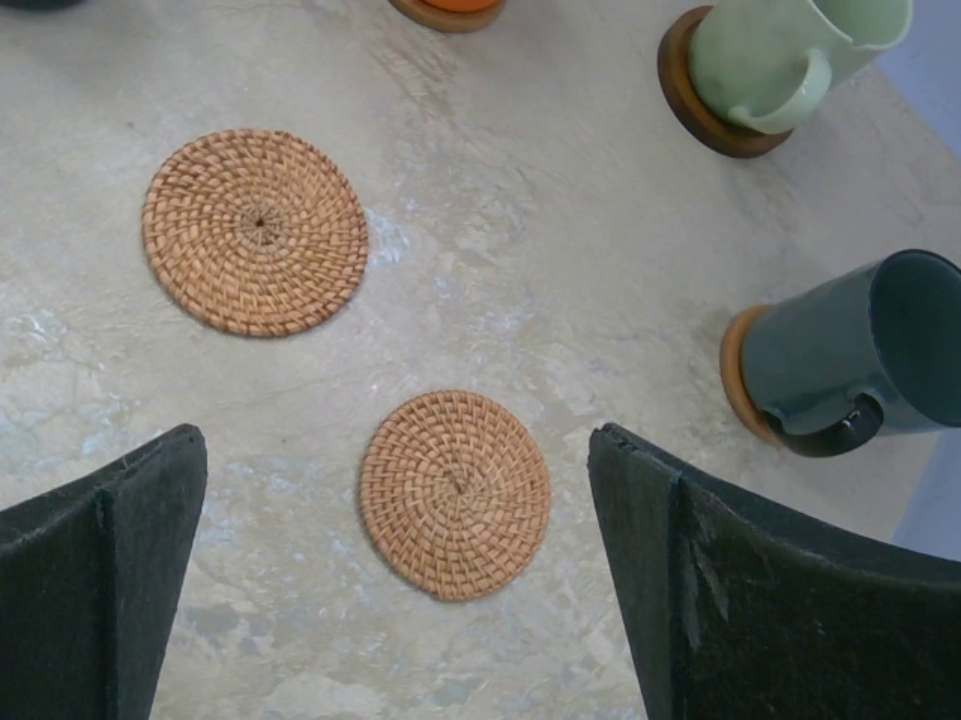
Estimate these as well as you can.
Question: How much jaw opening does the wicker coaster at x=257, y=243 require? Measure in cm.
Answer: I'd say 10.6 cm.

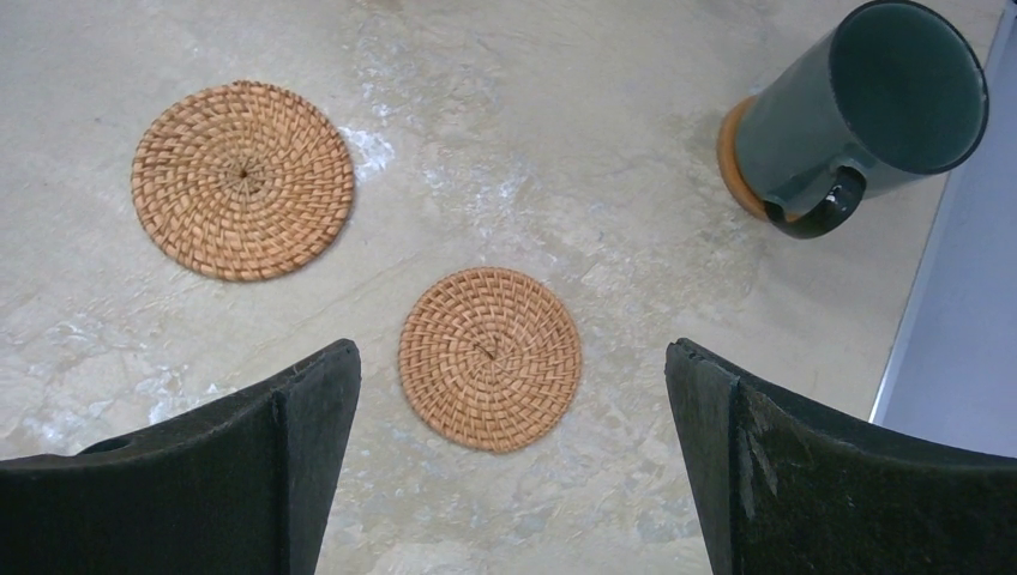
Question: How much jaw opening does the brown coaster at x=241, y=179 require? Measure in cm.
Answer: I'd say 10.7 cm.

